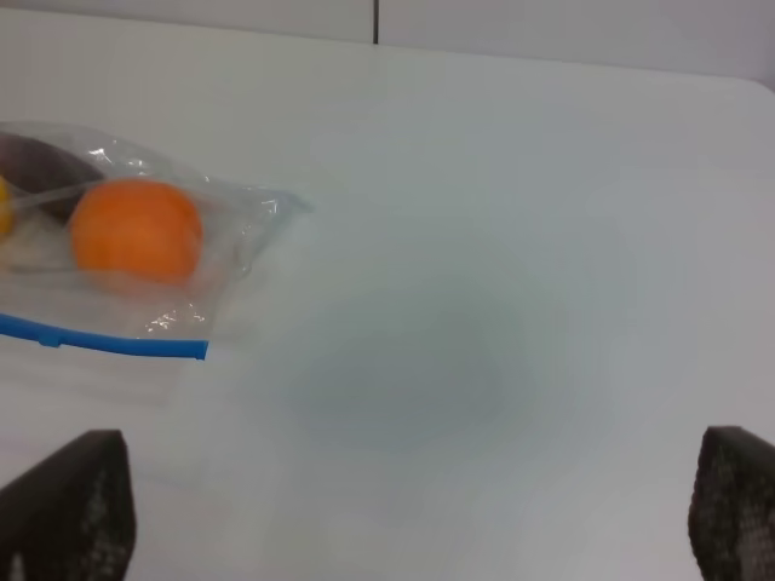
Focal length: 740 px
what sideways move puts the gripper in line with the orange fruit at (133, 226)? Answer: Left: 149 mm
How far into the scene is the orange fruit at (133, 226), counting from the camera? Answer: About 453 mm
